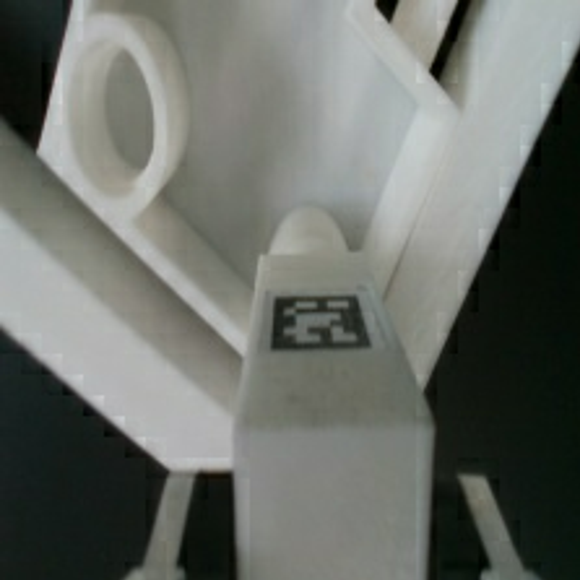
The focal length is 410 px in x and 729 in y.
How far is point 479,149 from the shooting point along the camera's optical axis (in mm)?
121

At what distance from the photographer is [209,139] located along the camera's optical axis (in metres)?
0.15

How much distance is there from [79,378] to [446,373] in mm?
136

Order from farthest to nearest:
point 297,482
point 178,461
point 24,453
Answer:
point 24,453
point 178,461
point 297,482

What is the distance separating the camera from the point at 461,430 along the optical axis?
0.17 m

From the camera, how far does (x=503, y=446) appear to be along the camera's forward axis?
0.17 m

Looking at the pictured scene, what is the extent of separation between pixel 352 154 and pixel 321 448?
9.8 cm

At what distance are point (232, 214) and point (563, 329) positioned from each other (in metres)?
0.13

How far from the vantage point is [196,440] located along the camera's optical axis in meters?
0.14

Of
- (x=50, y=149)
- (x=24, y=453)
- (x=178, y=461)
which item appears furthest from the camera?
(x=24, y=453)

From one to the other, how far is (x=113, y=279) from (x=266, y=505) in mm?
99

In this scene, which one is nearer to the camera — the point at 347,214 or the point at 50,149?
the point at 50,149

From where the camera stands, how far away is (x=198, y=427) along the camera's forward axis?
0.14 meters

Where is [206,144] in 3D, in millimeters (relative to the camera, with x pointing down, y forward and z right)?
(-30, 149, -30)

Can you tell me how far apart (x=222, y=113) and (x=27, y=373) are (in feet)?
0.33

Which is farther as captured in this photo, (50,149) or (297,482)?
(50,149)

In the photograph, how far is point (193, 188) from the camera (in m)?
0.15

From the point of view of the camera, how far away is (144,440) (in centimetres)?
14.3

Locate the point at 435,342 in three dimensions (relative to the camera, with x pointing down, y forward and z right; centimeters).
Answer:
(0.9, 13.1, 4.7)

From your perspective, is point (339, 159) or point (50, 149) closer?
point (50, 149)

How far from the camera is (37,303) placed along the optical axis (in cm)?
13.4

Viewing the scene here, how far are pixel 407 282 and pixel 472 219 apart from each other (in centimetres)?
2.2

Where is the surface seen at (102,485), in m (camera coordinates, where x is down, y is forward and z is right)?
(0.047, 0.178, -0.080)
